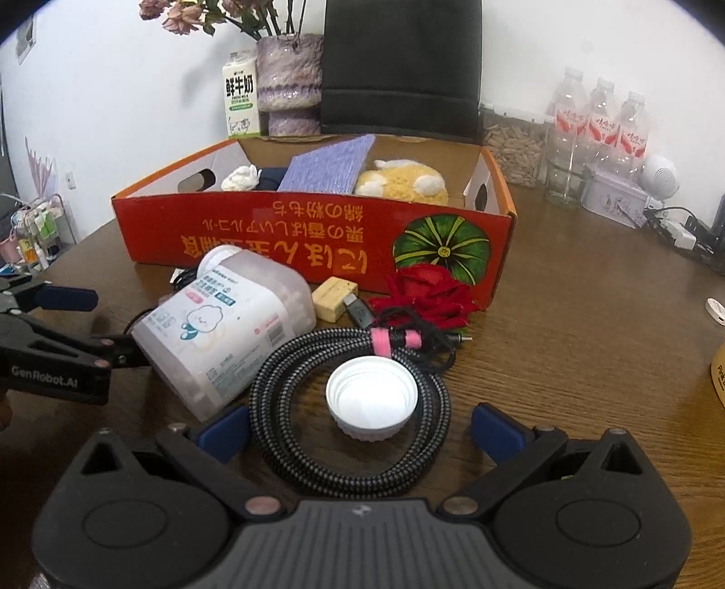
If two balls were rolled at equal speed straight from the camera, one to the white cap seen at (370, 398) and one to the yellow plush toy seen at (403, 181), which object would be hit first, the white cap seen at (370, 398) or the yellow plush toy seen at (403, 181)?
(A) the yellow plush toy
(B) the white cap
B
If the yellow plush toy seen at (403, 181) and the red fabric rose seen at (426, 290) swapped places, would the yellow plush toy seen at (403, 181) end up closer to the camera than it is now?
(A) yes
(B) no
A
